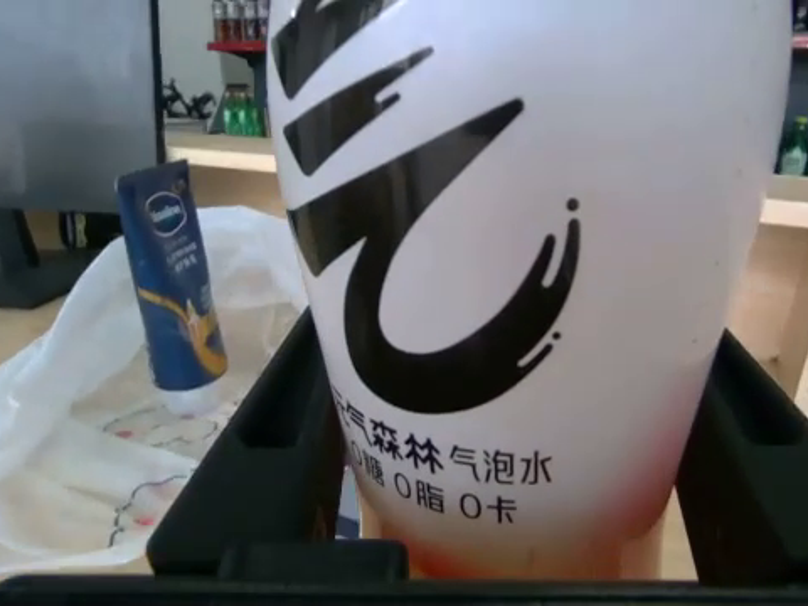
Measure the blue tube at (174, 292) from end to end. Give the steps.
Physical span ≈ 19.2 cm
Edges: (149, 169), (198, 411)
Span in pixels = √((198 - 149)² + (411 - 169)²) = 247 px
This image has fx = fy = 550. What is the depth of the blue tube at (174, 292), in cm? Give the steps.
Depth = focal length · physical span / span in pixels = 550 · 19.2 / 247 = 42.8 cm
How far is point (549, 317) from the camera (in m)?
0.063
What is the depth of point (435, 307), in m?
0.064
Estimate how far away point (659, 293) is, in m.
0.064
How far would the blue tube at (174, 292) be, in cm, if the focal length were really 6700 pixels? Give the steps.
Depth = focal length · physical span / span in pixels = 6700 · 19.2 / 247 = 520.8 cm
